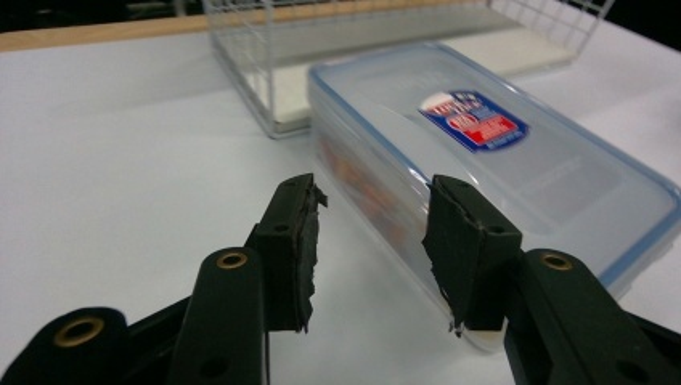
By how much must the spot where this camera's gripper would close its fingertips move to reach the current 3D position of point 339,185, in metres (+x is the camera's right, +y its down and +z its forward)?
(-0.010, -0.013, 0.127)

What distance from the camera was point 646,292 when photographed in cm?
21.6

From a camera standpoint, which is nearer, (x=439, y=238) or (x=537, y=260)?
(x=537, y=260)

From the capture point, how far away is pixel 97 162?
240mm

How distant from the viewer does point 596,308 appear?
5.8 cm

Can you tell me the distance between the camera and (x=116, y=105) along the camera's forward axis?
11.29 inches

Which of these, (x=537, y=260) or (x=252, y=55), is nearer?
(x=537, y=260)

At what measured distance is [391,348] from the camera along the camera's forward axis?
17.5 centimetres

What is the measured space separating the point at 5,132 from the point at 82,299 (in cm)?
16.6

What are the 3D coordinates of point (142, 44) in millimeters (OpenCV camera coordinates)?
(-205, -154, 358)

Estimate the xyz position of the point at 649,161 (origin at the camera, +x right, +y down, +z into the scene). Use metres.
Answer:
(0.279, -0.029, 0.312)

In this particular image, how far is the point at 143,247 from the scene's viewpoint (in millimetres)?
200

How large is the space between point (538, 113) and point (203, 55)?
0.31 m

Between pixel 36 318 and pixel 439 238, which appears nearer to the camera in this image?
pixel 439 238

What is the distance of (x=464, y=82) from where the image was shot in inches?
9.82

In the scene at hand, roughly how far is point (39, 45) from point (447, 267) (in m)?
0.43

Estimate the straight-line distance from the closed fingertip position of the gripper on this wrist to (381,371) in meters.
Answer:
0.10

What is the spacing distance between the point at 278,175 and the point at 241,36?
18.7 centimetres

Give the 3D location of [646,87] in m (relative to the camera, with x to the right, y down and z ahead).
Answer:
(0.366, -0.127, 0.415)

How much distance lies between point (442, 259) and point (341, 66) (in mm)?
179

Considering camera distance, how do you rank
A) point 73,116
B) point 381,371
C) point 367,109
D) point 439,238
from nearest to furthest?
point 439,238 < point 381,371 < point 367,109 < point 73,116

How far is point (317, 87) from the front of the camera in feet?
0.70

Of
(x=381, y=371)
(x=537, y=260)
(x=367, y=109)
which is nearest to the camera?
(x=537, y=260)

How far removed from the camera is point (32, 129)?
0.26 metres

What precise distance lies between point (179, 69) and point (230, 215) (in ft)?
0.63

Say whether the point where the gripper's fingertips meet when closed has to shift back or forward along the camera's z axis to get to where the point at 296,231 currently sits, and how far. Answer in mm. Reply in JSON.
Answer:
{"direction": "back", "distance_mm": 35}

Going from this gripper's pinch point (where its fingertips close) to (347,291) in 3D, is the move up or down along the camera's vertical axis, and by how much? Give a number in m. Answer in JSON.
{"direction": "down", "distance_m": 0.048}
